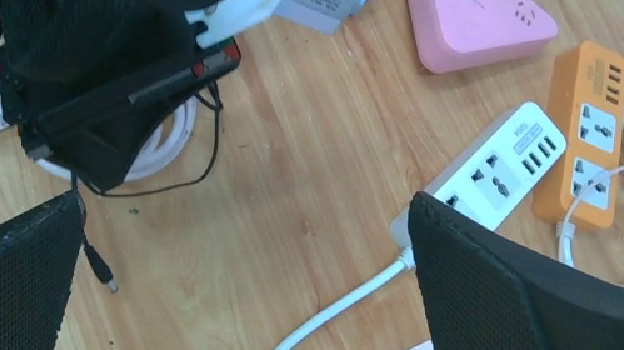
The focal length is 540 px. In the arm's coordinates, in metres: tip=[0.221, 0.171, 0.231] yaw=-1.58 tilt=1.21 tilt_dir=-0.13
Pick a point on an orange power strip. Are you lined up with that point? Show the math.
Orange power strip: pixel (589, 74)
Where the gripper would land if lowered straight down: (158, 266)
Error right in the picture ≈ 0.341 m
Error up in the picture ≈ 0.162 m
Picture right, in the arm's axes = (cos(yaw), sin(yaw)) = (cos(-1.58), sin(-1.58)) = (-0.009, -1.000)
Picture up, in the arm's axes = (-sin(yaw), cos(yaw)) = (1.000, -0.009)
Move = error right · picture right + error up · picture up = 0.341 · (-0.009, -1.000) + 0.162 · (1.000, -0.009) = (0.159, -0.342) m
New position = tip + move = (0.221, 0.171) + (0.159, -0.342) = (0.380, -0.171) m
Length of the move = √(0.159² + (-0.342)²) = 0.377 m
Lined up (within 0.02 m)? 0.377 ≥ 0.02, so no
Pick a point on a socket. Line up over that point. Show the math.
Socket: pixel (479, 23)
Where the gripper would land if lowered straight down: (158, 266)
Error right in the picture ≈ 0.228 m
Error up in the picture ≈ 0.186 m
Picture right, in the arm's axes = (cos(yaw), sin(yaw)) = (cos(-1.58), sin(-1.58)) = (-0.009, -1.000)
Picture up, in the arm's axes = (-sin(yaw), cos(yaw)) = (1.000, -0.009)
Move = error right · picture right + error up · picture up = 0.228 · (-0.009, -1.000) + 0.186 · (1.000, -0.009) = (0.184, -0.230) m
New position = tip + move = (0.221, 0.171) + (0.184, -0.230) = (0.405, -0.059) m
Length of the move = √(0.184² + (-0.230)²) = 0.295 m
Lined up to begin with (within 0.02 m)? 0.295 ≥ 0.02, so no
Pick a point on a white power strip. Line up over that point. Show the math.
White power strip: pixel (487, 180)
Where the gripper would land if lowered straight down: (158, 266)
Error right in the picture ≈ 0.228 m
Error up in the picture ≈ 0.064 m
Picture right, in the arm's axes = (cos(yaw), sin(yaw)) = (cos(-1.58), sin(-1.58)) = (-0.009, -1.000)
Picture up, in the arm's axes = (-sin(yaw), cos(yaw)) = (1.000, -0.009)
Move = error right · picture right + error up · picture up = 0.228 · (-0.009, -1.000) + 0.064 · (1.000, -0.009) = (0.062, -0.229) m
New position = tip + move = (0.221, 0.171) + (0.062, -0.229) = (0.283, -0.058) m
Length of the move = √(0.062² + (-0.229)²) = 0.237 m
Lined up to begin with (within 0.02 m)? 0.237 ≥ 0.02, so no
